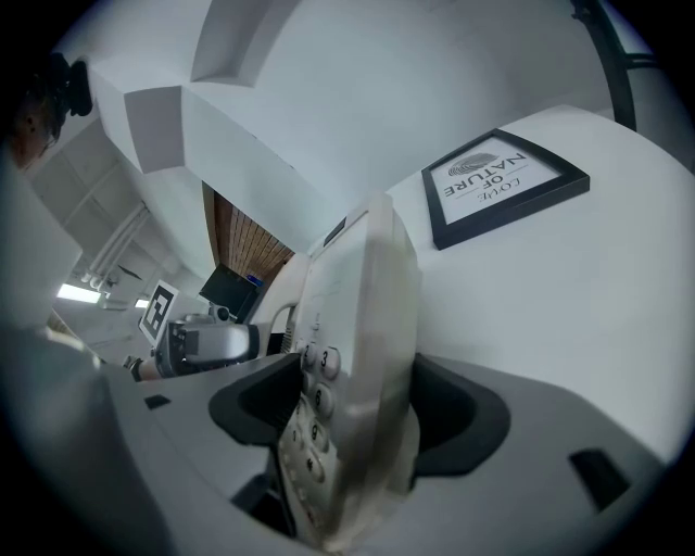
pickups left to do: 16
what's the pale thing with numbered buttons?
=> it's a telephone.
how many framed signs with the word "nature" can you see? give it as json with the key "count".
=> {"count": 1}
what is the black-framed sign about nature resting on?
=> a white surface
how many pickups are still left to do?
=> there are 16 pickups left to do.
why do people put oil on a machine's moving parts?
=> oil cuts down friction so the parts move smoothly and wear out more slowly.
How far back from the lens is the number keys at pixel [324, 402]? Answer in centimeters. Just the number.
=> 7
